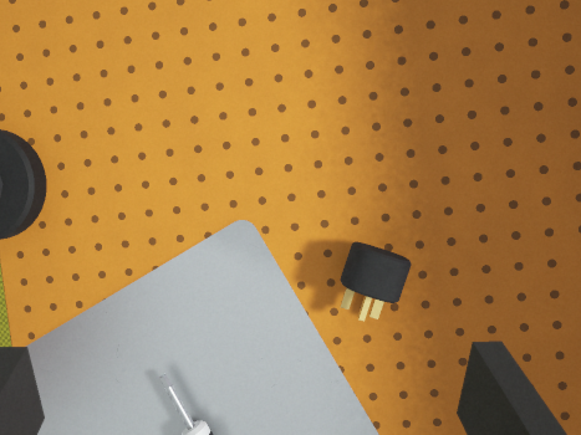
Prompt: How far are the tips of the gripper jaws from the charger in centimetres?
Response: 26.3 cm

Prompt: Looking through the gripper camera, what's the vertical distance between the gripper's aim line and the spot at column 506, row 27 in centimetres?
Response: 3.0 cm up

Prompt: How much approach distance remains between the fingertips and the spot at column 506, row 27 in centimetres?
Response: 30.8 cm

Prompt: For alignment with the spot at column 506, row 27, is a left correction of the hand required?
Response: no

